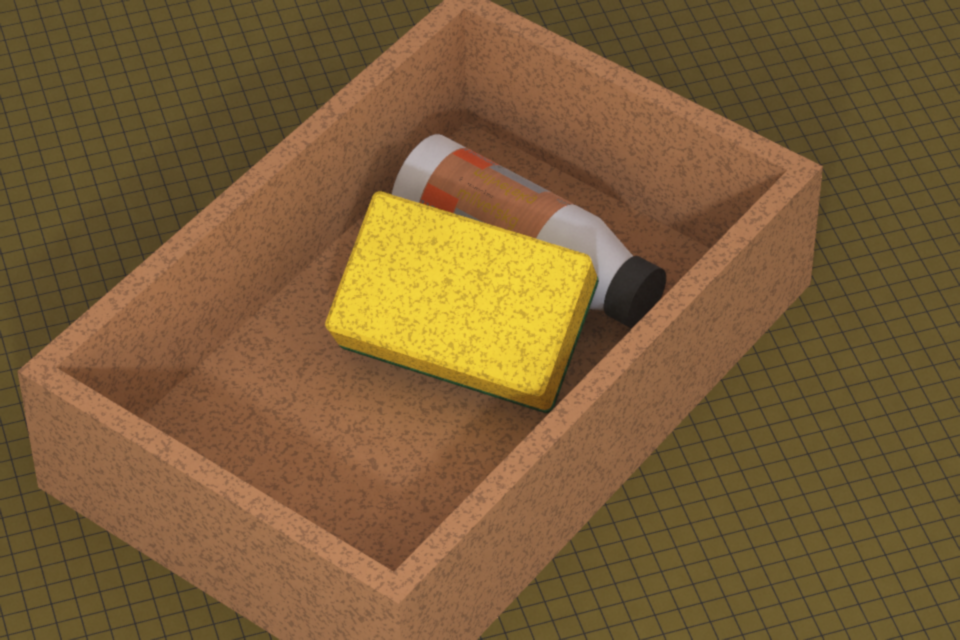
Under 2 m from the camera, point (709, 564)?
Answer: yep
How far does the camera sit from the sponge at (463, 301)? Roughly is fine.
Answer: approximately 1.3 m
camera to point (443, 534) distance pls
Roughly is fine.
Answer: approximately 1.2 m
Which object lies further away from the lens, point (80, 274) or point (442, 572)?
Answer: point (80, 274)
